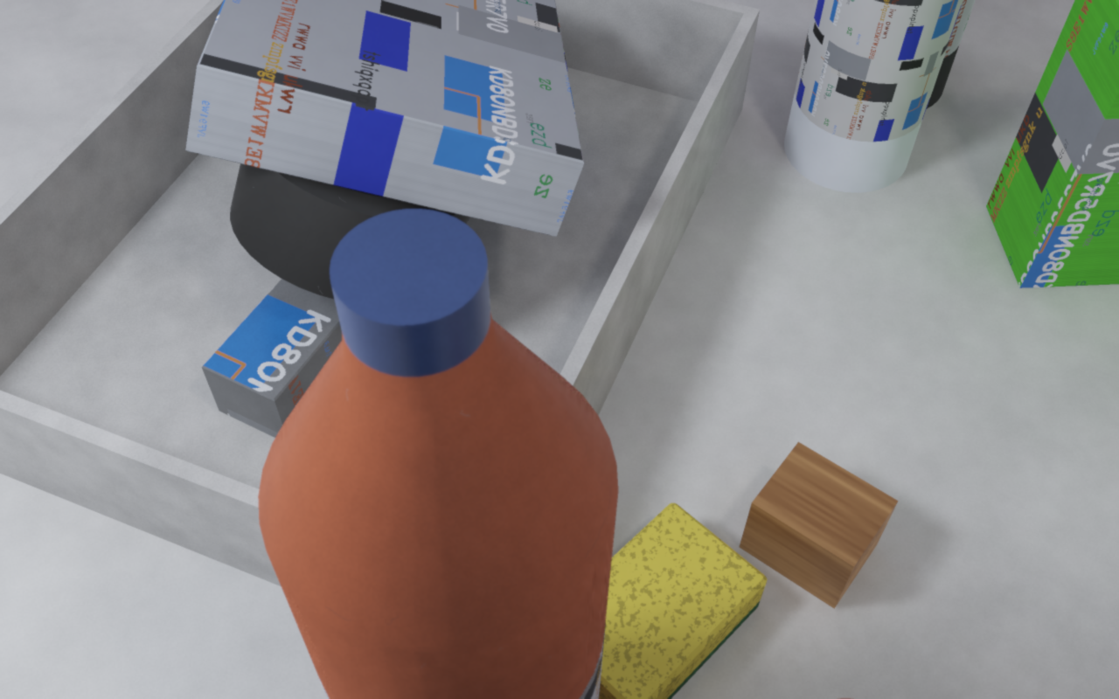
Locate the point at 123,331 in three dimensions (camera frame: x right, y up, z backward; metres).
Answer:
(-0.232, 0.010, -0.597)

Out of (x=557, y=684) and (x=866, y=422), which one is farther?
(x=866, y=422)

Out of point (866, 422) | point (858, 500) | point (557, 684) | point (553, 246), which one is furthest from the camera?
point (553, 246)

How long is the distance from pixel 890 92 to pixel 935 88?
0.376 ft

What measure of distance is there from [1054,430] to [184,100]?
511mm

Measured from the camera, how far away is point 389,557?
0.240 m

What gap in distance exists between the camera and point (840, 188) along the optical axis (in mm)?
670

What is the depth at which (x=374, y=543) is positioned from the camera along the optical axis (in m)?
0.239

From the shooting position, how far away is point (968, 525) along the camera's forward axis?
0.533m

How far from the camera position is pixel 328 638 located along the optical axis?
0.262m

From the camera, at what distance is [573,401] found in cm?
26.9

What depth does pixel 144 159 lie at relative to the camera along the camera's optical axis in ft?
2.083

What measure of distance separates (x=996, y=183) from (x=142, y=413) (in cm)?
48.7

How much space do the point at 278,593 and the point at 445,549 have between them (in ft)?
0.974

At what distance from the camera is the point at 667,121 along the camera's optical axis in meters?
0.705

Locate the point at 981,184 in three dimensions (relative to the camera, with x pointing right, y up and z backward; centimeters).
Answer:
(25.4, 9.9, -67.7)

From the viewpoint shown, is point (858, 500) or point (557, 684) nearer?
point (557, 684)
